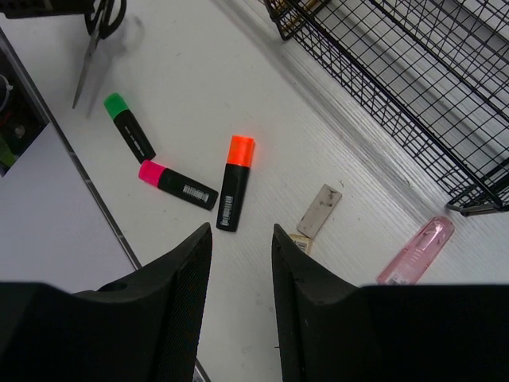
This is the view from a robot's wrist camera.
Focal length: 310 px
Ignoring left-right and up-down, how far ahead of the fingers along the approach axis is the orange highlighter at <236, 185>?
Approximately 142 millimetres.
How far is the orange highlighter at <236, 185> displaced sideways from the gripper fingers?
Looks like 14 millimetres to the left.
